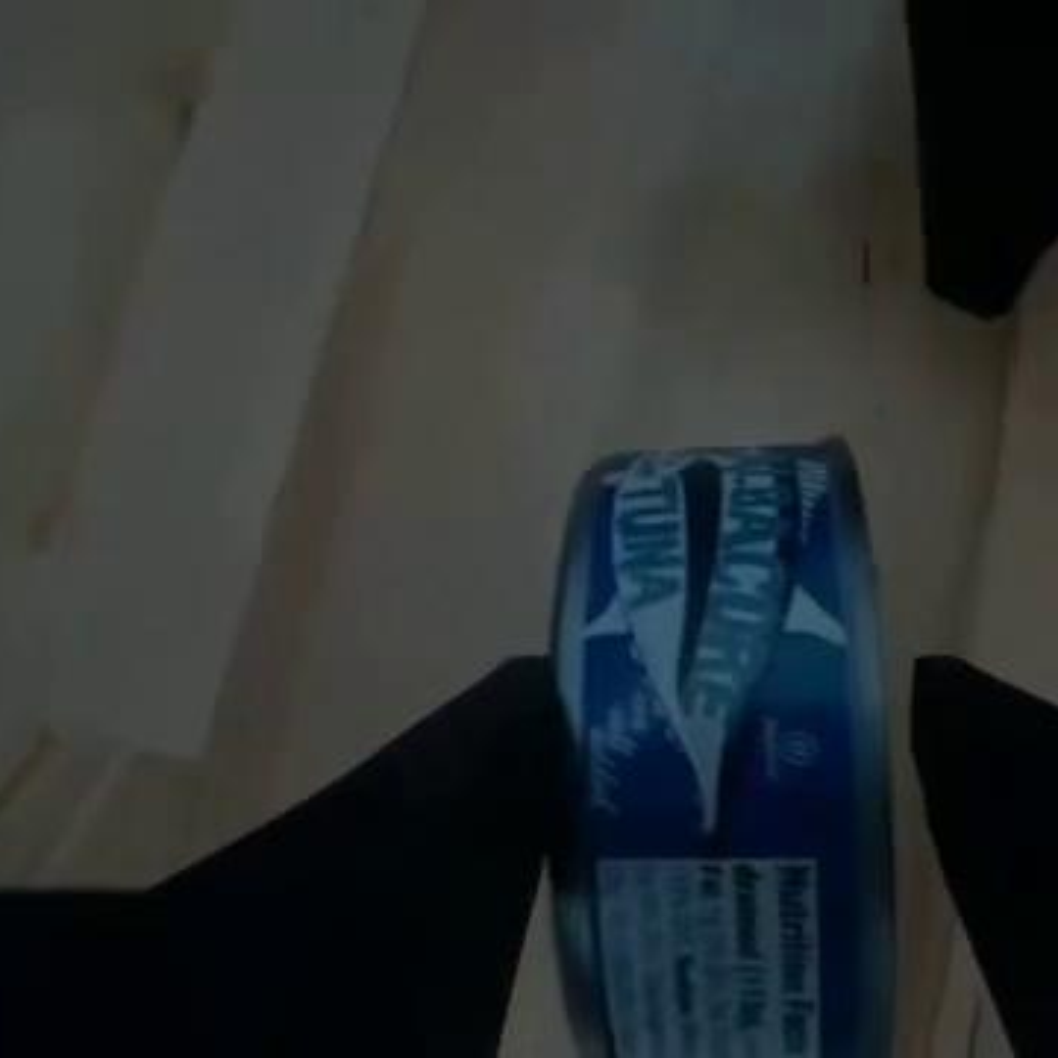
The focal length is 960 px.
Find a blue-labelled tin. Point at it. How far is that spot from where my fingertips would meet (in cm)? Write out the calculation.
Where the fingertips would meet: at (739, 699), depth ~ 10.9 cm
Blue-labelled tin: at (727, 856), depth ~ 8.9 cm
Forward = object depth - fingertip depth = 8.9 - 10.9 = -2.0 cm
Right of the fingertips ~ -0.3 cm
Down from the fingertips ~ 1.1 cm
Straight-line distance = sqrt(forward**2 + right**2 + down**2) = sqrt((-2.0)**2 + (-0.3)**2 + 1.1**2) = 2.3 cm
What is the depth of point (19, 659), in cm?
18.9
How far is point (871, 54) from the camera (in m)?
0.202
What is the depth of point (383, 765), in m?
0.076
